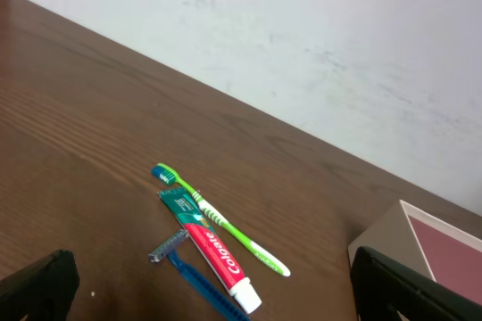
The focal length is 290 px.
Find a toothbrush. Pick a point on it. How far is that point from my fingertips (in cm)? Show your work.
Where the fingertips would meet: at (204, 263), depth ≈ 9.5 cm
Toothbrush: at (164, 173), depth ≈ 33.1 cm
Forward = object depth - fingertip depth = 33.1 - 9.5 = 23.6 cm
Right of the fingertips ≈ -4.8 cm
Down from the fingertips ≈ -2.0 cm
Straight-line distance = sqrt(forward^2 + right^2 + down^2) = sqrt(23.6^2 + (-4.8)^2 + (-2.0)^2) = 24.2 cm
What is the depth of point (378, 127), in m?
0.563
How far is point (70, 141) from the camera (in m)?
0.328
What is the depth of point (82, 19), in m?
0.585
